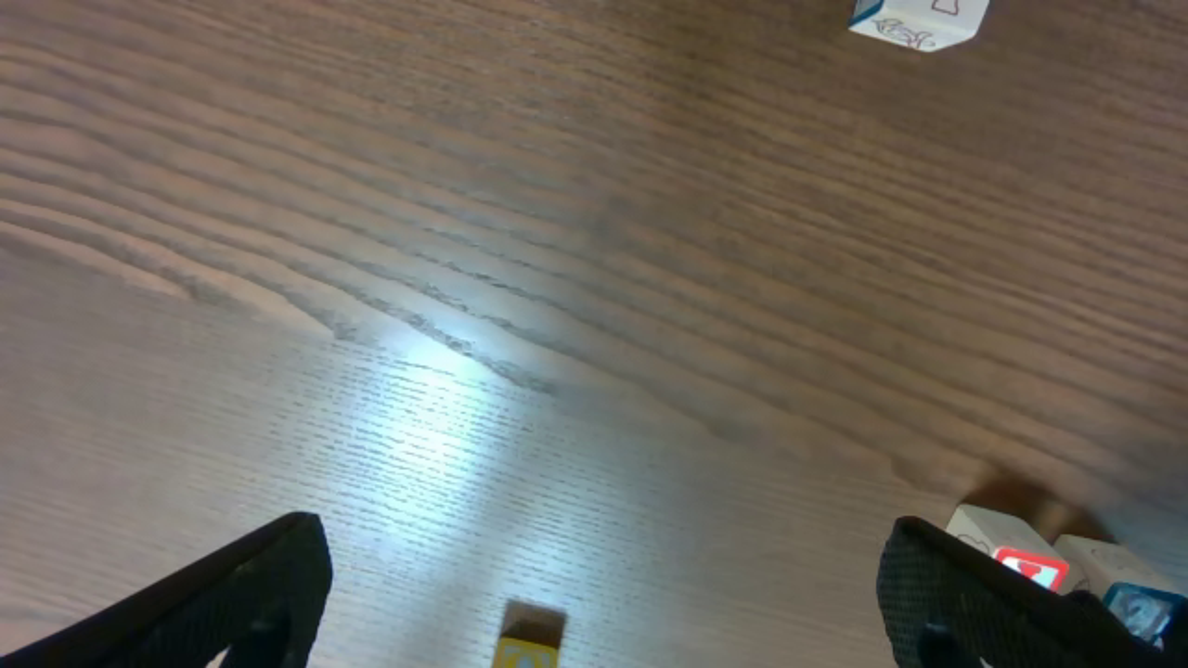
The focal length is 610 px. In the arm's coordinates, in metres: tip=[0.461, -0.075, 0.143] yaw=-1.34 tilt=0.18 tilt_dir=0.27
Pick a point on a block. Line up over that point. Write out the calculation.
Block: at (988, 529)
Spot straight below the gripper: (599, 316)
Error right in the image ≈ 0.161 m
Error up in the image ≈ -0.084 m
Image right, in the arm's axes = (cos(yaw), sin(yaw)) = (cos(-1.34), sin(-1.34)) = (0.229, -0.973)
Image up, in the arm's axes = (-sin(yaw), cos(yaw)) = (0.973, 0.229)
Move = error right × image right + error up × image up = 0.161 × (0.229, -0.973) + (-0.084) × (0.973, 0.229) = (-0.045, -0.176) m
Goal = tip + move = (0.461, -0.075) + (-0.045, -0.176) = (0.416, -0.251) m
Distance to move = √((-0.045)² + (-0.176)²) = 0.182 m
Already lined up (within 0.02 m)? 0.182 ≥ 0.02, so no
